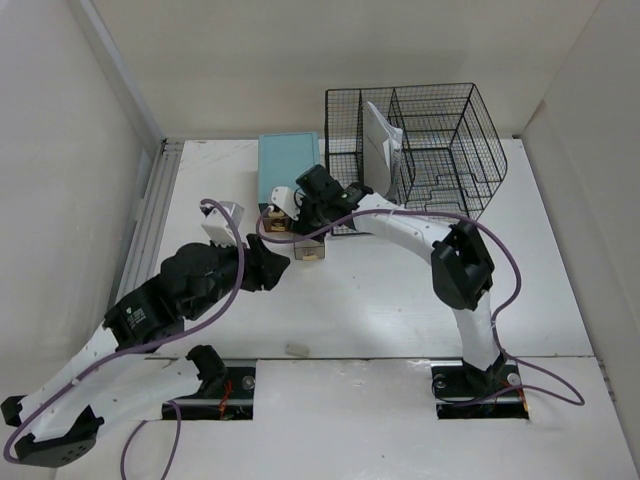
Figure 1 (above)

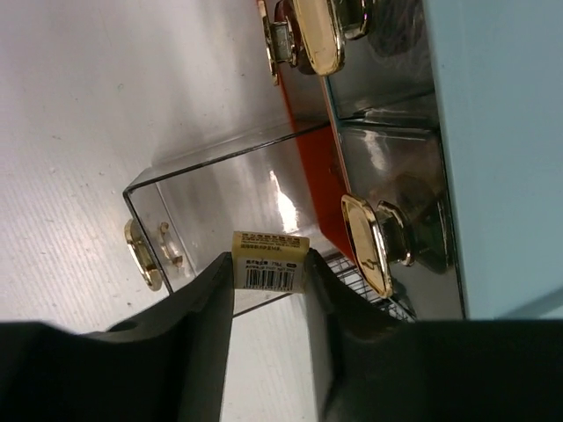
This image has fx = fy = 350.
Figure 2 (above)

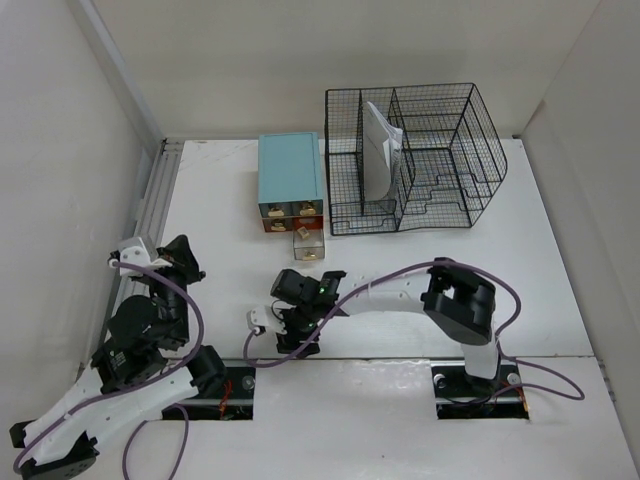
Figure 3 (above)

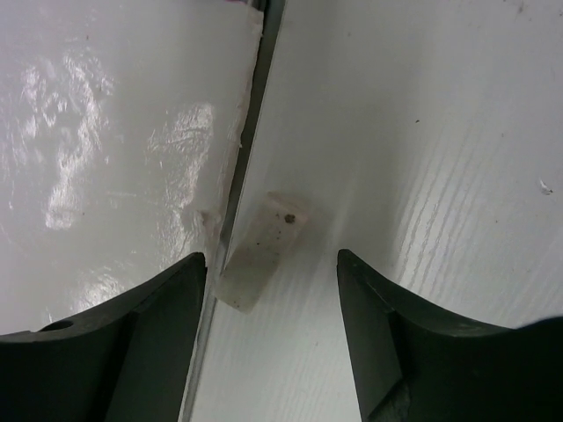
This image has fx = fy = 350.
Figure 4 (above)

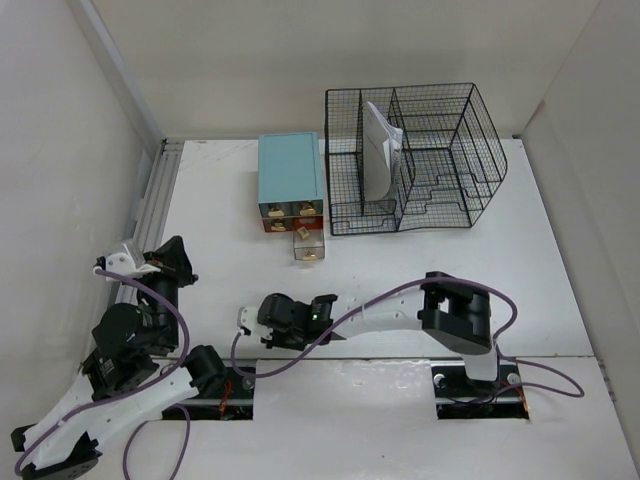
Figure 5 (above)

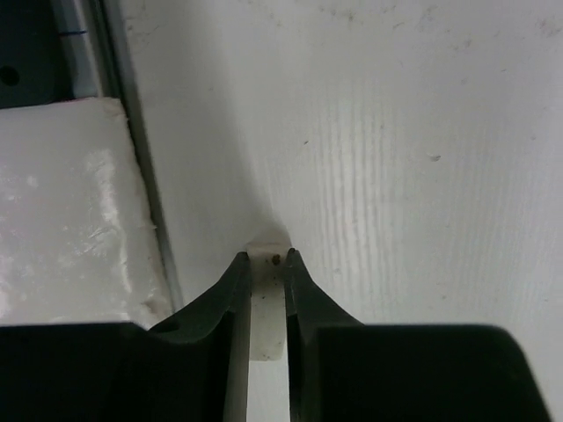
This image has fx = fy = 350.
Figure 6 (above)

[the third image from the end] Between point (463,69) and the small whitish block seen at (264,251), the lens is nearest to point (463,69).
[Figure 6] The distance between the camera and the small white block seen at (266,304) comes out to 146 mm.
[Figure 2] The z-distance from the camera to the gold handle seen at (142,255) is 171 mm.
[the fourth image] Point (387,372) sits 78 mm from the camera.
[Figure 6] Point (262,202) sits 144 mm from the camera.
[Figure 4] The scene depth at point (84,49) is 145 mm.
